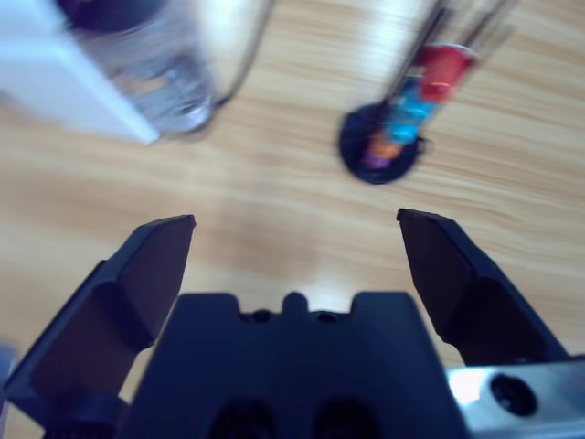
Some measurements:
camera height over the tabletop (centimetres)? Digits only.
33.1
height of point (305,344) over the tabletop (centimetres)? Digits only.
27.6
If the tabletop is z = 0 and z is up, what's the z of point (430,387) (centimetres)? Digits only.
28.3
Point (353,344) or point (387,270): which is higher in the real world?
point (353,344)
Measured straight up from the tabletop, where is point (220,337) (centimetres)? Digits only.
27.5
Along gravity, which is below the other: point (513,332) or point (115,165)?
point (115,165)
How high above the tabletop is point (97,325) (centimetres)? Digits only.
25.7
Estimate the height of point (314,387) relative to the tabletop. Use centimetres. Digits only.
28.2
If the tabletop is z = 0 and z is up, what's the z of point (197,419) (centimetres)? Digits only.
28.5
